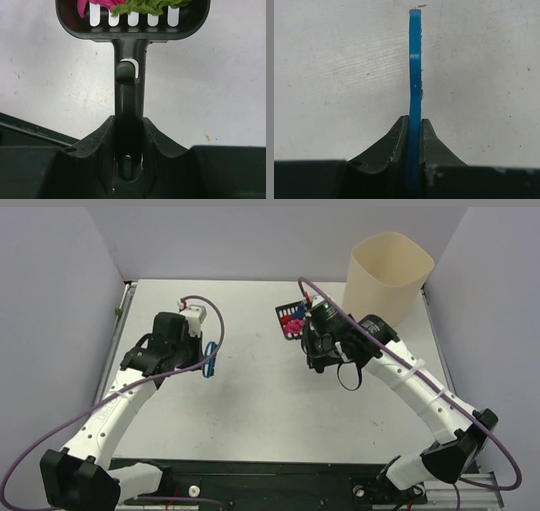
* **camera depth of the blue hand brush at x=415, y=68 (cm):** 14
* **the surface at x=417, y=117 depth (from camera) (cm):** 14
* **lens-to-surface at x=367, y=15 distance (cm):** 31
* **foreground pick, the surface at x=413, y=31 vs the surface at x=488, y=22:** surface at x=413, y=31
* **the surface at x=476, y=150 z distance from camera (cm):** 33
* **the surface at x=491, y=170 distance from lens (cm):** 3
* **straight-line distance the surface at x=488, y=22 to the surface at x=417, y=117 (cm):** 24
